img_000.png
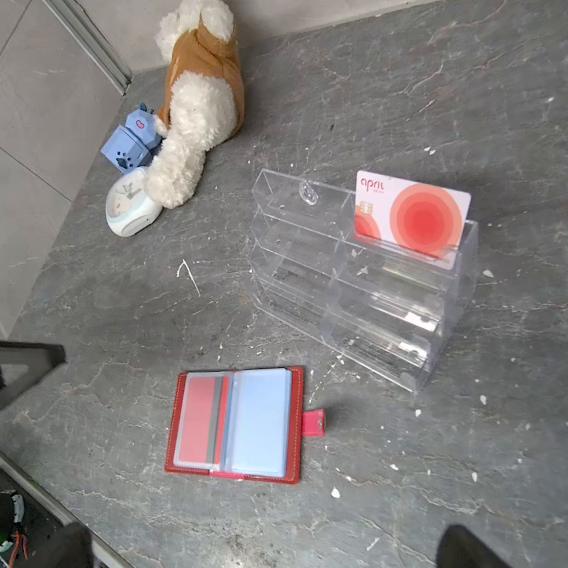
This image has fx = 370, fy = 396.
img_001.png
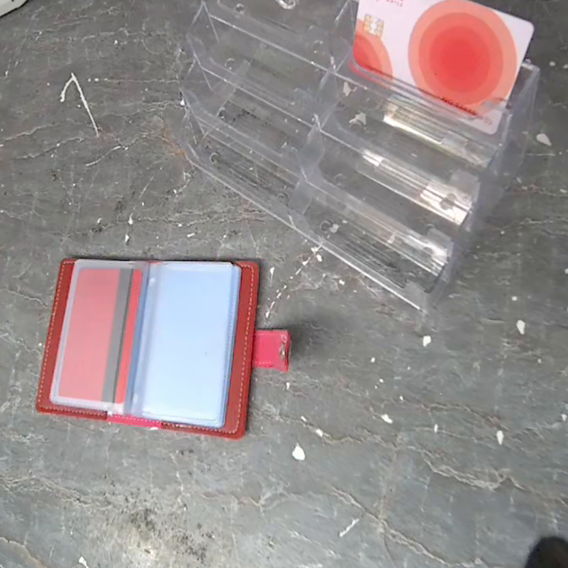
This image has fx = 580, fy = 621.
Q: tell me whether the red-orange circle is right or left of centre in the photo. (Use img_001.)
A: Right
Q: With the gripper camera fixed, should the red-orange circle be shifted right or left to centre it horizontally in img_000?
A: Left
